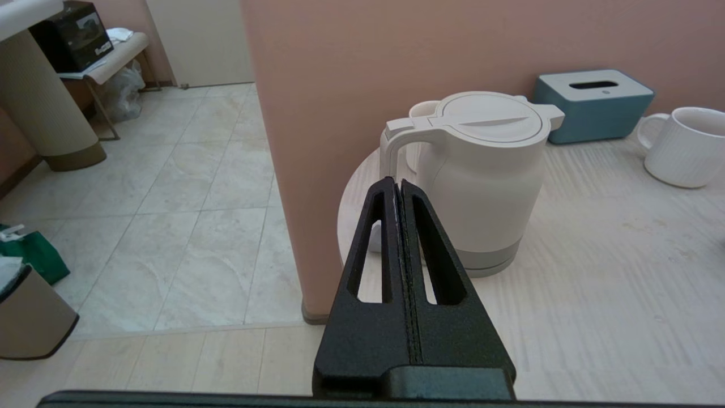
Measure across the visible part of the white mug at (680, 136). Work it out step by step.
True size: about 12.5 cm
Endpoints: (680, 107), (680, 186)
Apparent size = 186 - 107 = 79 px
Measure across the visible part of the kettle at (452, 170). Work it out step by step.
True size: about 18.4 cm
Endpoints: (380, 147), (536, 198)
Apparent size = sqrt((536 - 380)^2 + (198 - 147)^2) = 164 px
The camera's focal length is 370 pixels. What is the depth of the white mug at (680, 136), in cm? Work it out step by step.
Depth = focal length * true size / apparent size = 370 * 12.5 / 79 = 58.5 cm
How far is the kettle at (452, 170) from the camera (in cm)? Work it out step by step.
Depth = focal length * true size / apparent size = 370 * 18.4 / 164 = 41.5 cm
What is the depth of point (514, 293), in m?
0.443
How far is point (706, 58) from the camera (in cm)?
71.2
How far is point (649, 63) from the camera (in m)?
0.711
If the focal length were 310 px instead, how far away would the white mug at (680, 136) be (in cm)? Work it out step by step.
Depth = focal length * true size / apparent size = 310 * 12.5 / 79 = 49.1 cm
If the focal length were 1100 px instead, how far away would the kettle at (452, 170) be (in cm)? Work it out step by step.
Depth = focal length * true size / apparent size = 1100 * 18.4 / 164 = 123.4 cm
